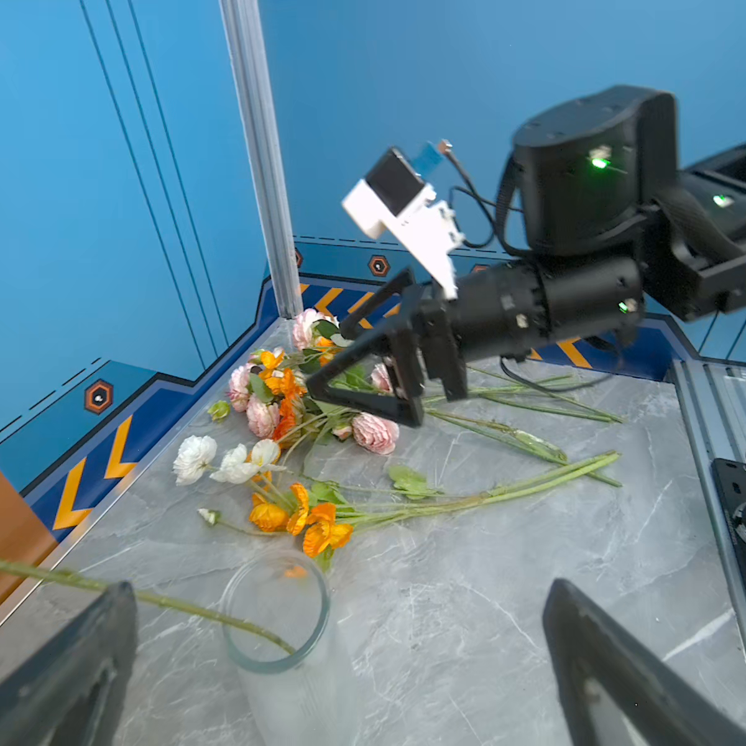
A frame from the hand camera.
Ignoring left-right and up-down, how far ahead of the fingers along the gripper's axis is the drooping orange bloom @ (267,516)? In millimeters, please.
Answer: 313
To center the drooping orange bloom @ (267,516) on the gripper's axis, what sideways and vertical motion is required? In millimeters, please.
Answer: left: 85; down: 291
